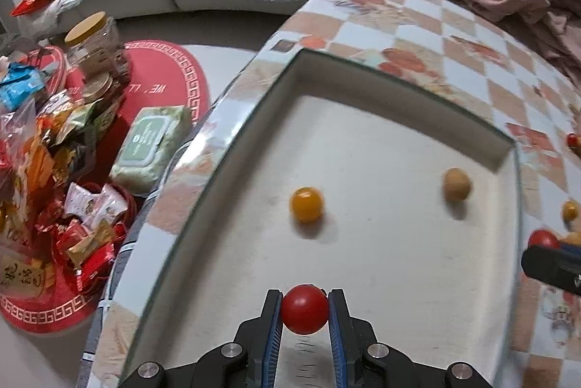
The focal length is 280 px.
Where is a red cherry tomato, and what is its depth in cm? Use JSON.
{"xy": [304, 305], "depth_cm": 11.0}
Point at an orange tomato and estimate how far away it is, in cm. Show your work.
Pixel: (306, 201)
Edge pixels: (304, 187), (309, 222)
Size in pixels = sqrt((309 - 304)^2 + (222 - 187)^2) = 35 px
Physical size: about 2.2 cm
Depth = focal length * physical size / size in pixels = 280 * 2.2 / 35 = 17.6 cm
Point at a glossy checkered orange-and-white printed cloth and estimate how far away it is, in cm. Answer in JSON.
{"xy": [480, 76], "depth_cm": 26.2}
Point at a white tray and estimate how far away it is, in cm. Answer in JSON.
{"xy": [430, 271], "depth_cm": 17.3}
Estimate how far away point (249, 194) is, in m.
0.184
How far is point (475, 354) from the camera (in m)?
0.153
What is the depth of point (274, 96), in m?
0.190
